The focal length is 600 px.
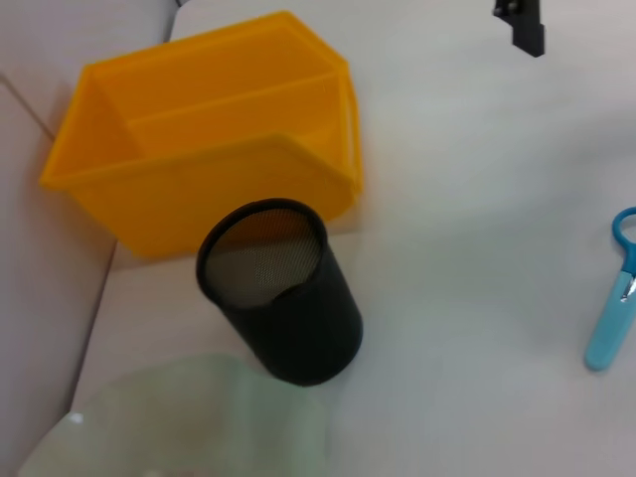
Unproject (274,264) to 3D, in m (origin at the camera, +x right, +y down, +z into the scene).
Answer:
(-0.025, 0.016, 0.413)

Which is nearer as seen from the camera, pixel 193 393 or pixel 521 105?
pixel 193 393

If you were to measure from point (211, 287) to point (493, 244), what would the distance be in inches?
8.14

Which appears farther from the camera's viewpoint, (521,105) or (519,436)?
(521,105)

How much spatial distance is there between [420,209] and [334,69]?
0.142m

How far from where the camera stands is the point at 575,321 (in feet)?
1.261

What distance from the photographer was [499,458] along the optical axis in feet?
1.146

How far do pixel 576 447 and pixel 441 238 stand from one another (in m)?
0.170

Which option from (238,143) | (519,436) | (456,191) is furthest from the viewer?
(456,191)

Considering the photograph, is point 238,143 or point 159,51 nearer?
point 238,143

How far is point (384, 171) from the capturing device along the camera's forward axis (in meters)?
0.510

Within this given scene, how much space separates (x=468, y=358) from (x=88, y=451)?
0.811 feet

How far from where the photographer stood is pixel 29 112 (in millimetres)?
474

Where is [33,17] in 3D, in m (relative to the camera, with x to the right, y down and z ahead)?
(-0.228, -0.184, 0.501)

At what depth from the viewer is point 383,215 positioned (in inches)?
18.97

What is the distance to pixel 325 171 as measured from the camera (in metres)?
0.426

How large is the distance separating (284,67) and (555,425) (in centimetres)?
33.8

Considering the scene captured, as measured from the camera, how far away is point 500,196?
45.9 centimetres

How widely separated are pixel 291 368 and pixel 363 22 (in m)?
0.411

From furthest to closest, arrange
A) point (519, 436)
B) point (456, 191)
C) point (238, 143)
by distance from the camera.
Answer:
point (456, 191)
point (238, 143)
point (519, 436)

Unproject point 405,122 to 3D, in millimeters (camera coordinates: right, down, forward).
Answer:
(84, -105, 538)

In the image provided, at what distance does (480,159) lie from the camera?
48.6 cm

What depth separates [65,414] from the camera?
457 mm
